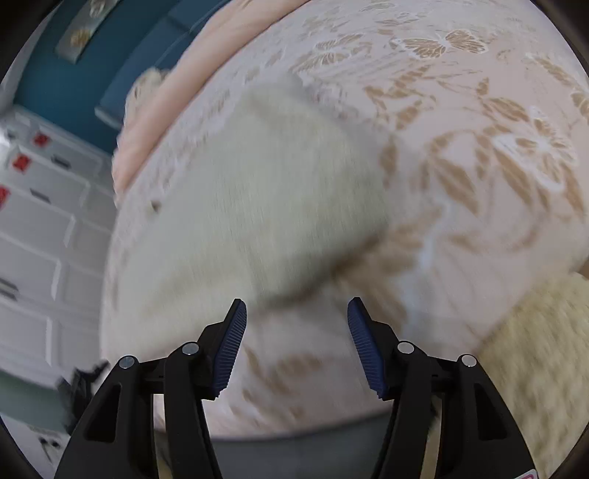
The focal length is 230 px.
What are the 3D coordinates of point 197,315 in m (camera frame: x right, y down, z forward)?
(-0.089, 0.061, 0.186)

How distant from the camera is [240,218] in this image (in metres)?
0.183

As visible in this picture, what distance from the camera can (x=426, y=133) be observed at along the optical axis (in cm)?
11.2

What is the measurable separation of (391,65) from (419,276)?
19.7 centimetres

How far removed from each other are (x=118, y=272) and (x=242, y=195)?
1.692 ft

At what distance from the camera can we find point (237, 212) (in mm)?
188

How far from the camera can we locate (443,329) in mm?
85

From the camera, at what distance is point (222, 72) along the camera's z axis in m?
0.597

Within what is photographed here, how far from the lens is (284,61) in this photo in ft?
0.988

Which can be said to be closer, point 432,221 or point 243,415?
point 432,221

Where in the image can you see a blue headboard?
[66,81]

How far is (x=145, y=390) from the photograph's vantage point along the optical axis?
0.058m

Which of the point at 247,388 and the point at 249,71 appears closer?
the point at 247,388

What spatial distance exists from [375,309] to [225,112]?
0.401 meters

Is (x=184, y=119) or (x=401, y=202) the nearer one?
(x=401, y=202)

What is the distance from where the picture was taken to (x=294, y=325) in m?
0.129

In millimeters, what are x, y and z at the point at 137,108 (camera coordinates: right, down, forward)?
(-986, -870, 965)

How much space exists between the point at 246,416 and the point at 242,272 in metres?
0.113
